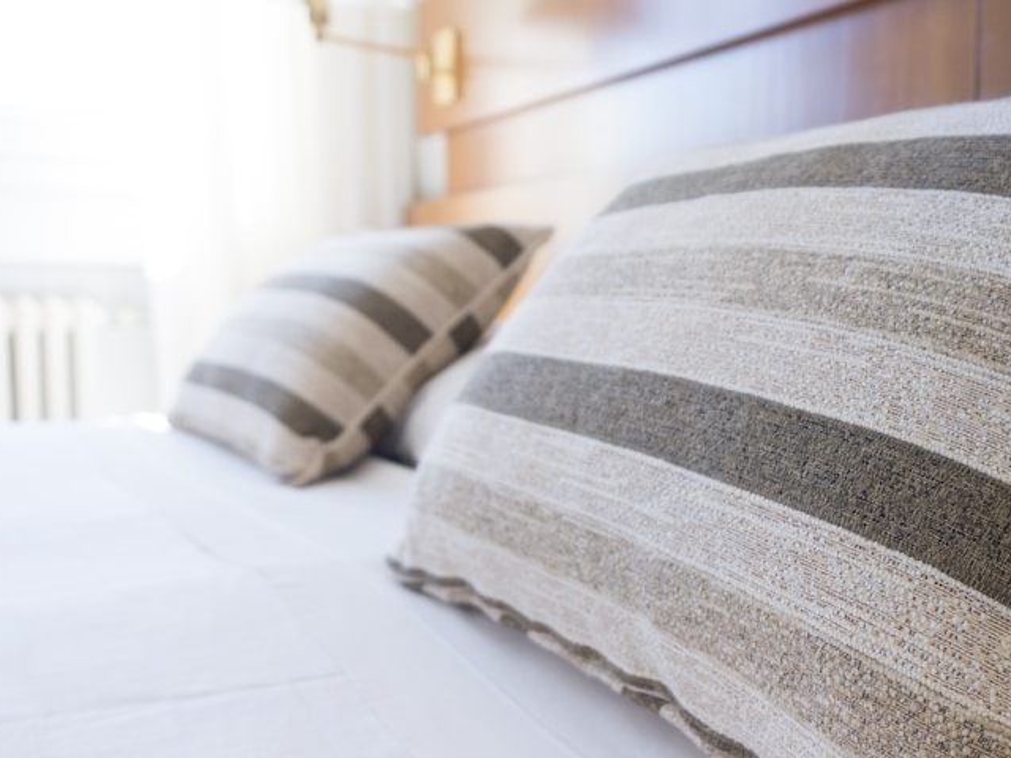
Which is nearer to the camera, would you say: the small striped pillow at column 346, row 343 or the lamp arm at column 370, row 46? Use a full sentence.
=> Checking the small striped pillow at column 346, row 343 against the lamp arm at column 370, row 46, the one with less depth is the small striped pillow.
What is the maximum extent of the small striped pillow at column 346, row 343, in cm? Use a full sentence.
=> Taking its longest dimension, the small striped pillow at column 346, row 343 measures about 45 cm.
